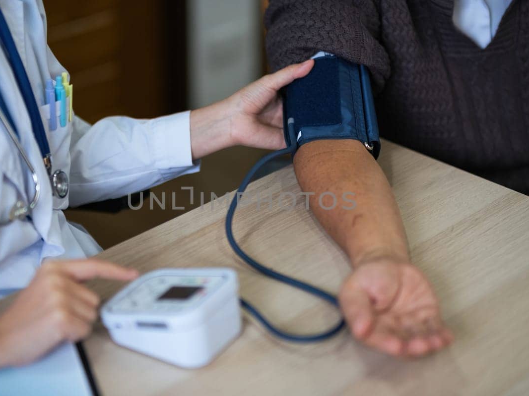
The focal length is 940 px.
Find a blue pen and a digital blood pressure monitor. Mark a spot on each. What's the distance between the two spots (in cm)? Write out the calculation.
Blue pen: at (51, 103), depth ≈ 107.8 cm
Digital blood pressure monitor: at (176, 314), depth ≈ 82.9 cm
Difference across the image ≈ 26.4 cm
Depth difference = 107.8 - 82.9 = 24.9 cm
Total distance = √(difference across the image² + depth difference²) = √(26.4² + 24.9²) = 36.3 cm
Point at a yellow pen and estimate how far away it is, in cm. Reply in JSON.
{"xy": [68, 94], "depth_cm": 108.5}
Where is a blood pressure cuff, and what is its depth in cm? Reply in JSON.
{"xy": [331, 105], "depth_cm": 109.6}
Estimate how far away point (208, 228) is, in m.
1.028
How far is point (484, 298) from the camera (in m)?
0.913
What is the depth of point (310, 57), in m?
1.153
